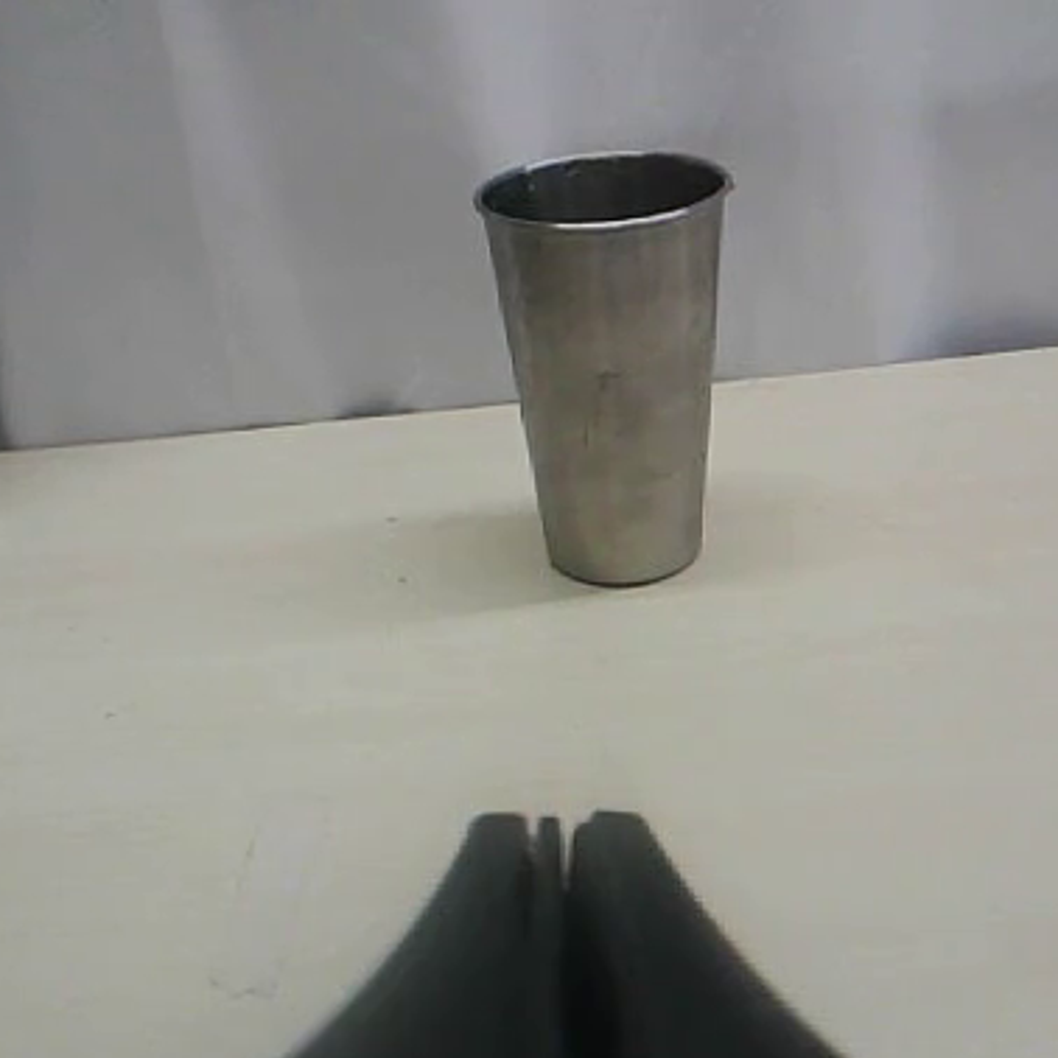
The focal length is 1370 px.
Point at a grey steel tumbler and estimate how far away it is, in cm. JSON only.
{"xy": [603, 239], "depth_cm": 44.1}
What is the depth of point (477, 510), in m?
0.58
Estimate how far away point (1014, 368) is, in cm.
66.3
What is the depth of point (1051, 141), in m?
0.63
